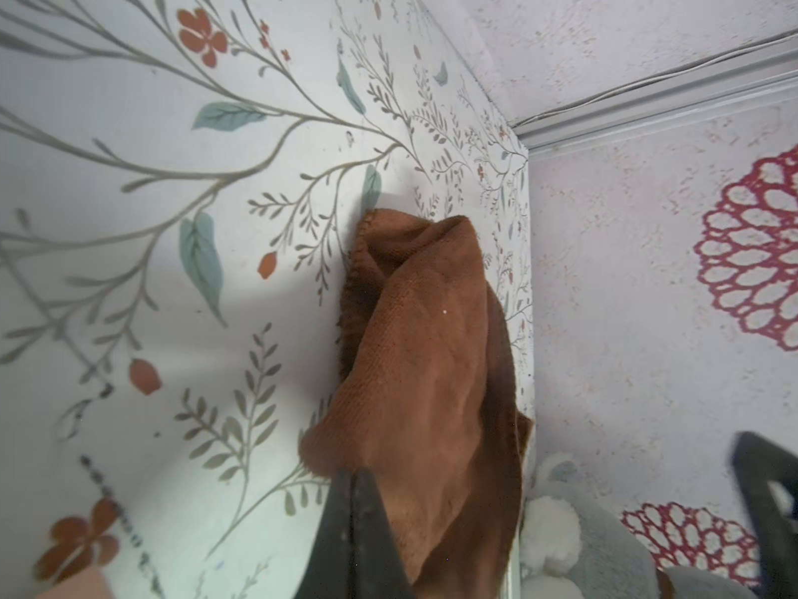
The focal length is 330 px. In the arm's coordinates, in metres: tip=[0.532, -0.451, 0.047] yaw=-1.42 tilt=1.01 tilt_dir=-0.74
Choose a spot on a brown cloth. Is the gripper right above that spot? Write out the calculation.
Brown cloth: at (432, 377)
Going straight down, the gripper lands at: (266, 450)
Offset right in the picture ≈ 0.053 m
Offset up in the picture ≈ 0.022 m
Picture right, in the arm's axes = (cos(yaw), sin(yaw)) = (cos(-1.42), sin(-1.42)) = (0.150, -0.989)
Picture up, in the arm's axes = (-sin(yaw), cos(yaw)) = (0.989, 0.150)
Move = offset right × picture right + offset up × picture up = 0.053 × (0.150, -0.989) + 0.022 × (0.989, 0.150) = (0.030, -0.049) m
Target = tip + move = (0.532, -0.451) + (0.030, -0.049) = (0.562, -0.500) m
Length of the move = √(0.030² + (-0.049)²) = 0.057 m
Lined up (within 0.02 m)? 0.057 ≥ 0.02, so no
